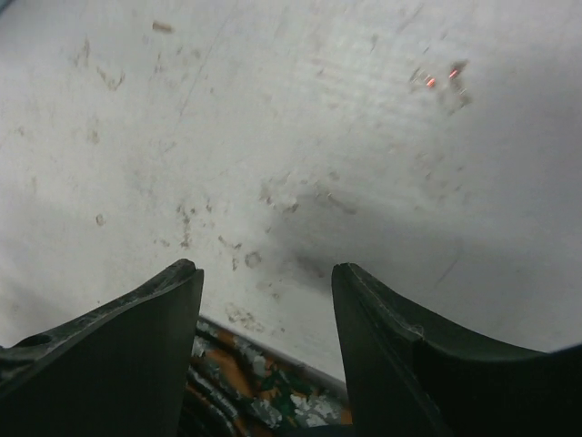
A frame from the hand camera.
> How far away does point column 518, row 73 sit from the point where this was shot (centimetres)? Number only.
12.6
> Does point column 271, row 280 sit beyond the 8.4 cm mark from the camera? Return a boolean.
true
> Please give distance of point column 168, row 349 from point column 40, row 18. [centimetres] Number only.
20.1
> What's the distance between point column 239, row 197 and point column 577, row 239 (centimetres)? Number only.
12.6
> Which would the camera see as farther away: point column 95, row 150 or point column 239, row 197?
point column 95, row 150
